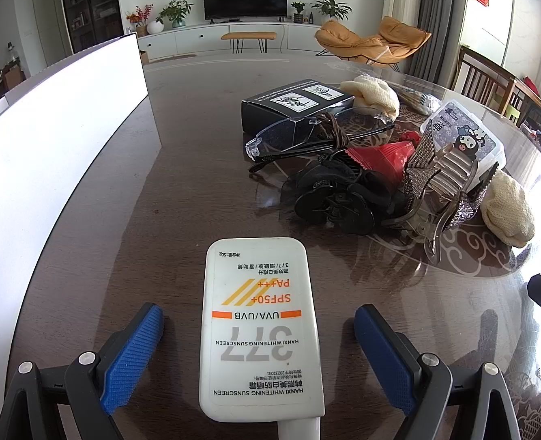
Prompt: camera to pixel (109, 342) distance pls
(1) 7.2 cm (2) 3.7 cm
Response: 1

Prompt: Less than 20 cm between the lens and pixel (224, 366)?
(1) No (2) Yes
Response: 2

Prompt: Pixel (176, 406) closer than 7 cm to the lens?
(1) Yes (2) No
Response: 2

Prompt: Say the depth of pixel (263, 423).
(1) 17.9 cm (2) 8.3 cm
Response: 2

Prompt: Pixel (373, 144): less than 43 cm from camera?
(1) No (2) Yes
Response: 2

